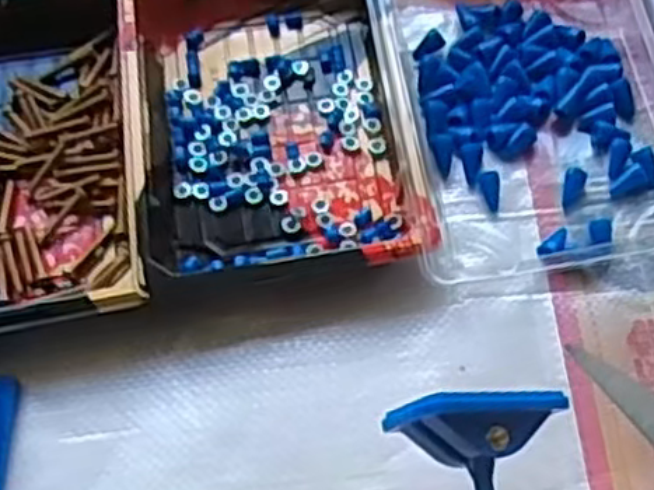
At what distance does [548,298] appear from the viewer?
364 mm

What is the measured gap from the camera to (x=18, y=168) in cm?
42.0

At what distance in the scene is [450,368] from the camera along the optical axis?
35.2cm

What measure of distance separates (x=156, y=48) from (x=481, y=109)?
0.145m

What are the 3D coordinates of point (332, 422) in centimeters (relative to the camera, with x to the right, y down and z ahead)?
(0.4, 6.5, 35.0)

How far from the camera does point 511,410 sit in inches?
10.08

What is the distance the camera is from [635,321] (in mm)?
351

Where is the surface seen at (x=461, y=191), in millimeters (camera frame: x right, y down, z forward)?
(57, -22, 394)

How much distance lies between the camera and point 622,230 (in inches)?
14.66

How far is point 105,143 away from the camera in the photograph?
421 mm

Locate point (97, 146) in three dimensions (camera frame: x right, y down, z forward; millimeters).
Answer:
(-91, -40, 421)

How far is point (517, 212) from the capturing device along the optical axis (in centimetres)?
38.5

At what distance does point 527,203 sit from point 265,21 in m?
0.150

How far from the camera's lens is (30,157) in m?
0.423
